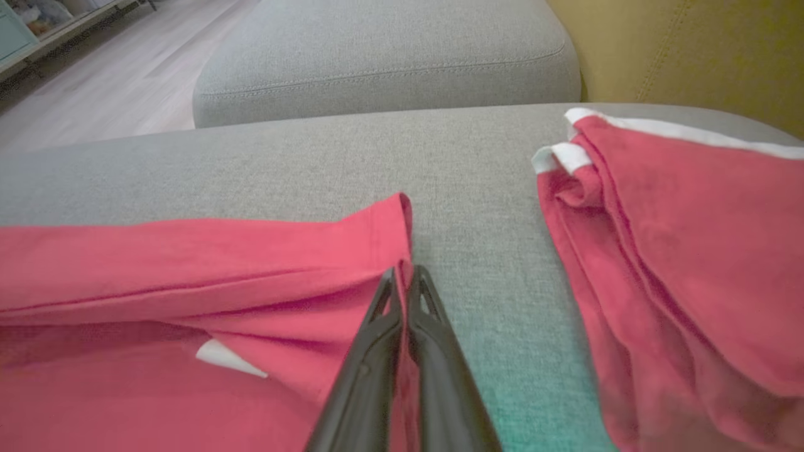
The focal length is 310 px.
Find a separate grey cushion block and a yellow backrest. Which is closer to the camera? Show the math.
Separate grey cushion block: pixel (389, 56), depth ~ 37.6 cm
Yellow backrest: pixel (690, 50), depth ~ 27.7 cm
Comparison: 27.7 < 37.6
Closer to the camera: yellow backrest
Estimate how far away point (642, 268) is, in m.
0.100
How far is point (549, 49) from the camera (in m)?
0.370
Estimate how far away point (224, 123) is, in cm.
41.1
